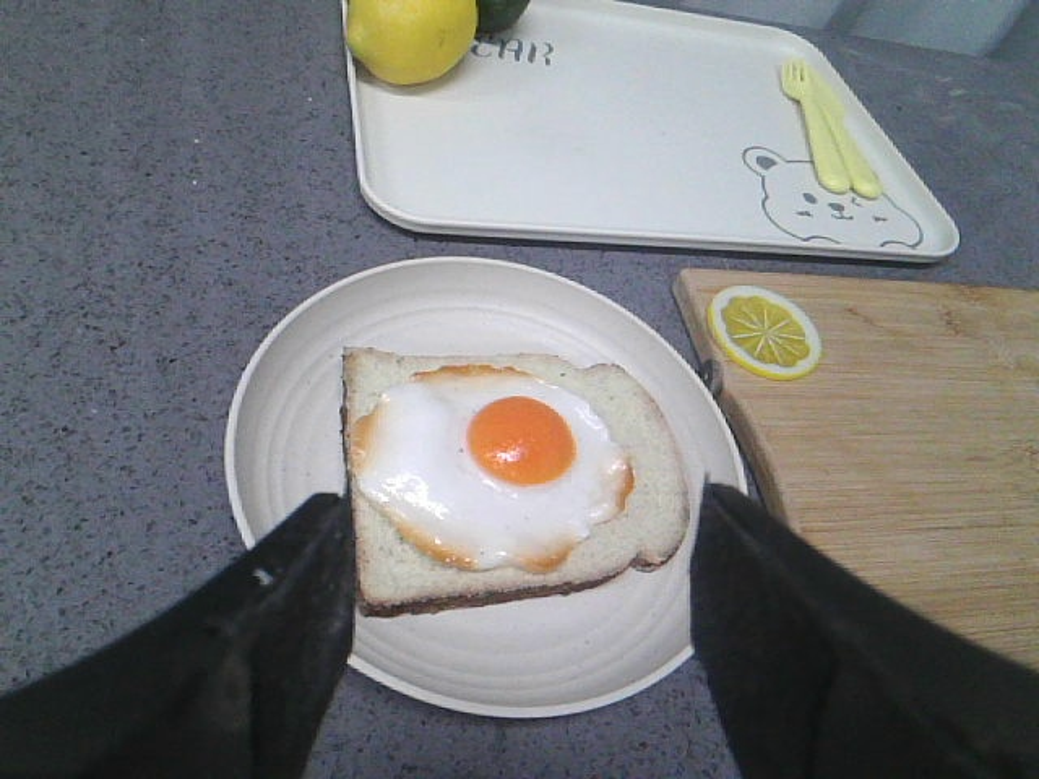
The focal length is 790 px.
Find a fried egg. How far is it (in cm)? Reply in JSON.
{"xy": [492, 466], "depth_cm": 29.4}
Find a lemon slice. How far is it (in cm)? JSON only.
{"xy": [758, 328], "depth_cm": 39.3}
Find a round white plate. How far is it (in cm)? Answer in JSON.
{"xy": [575, 653], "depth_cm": 27.8}
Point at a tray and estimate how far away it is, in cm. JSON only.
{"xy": [619, 122], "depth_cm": 52.0}
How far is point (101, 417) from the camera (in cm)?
29.7
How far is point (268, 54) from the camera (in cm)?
47.5
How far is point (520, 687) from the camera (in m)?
0.26
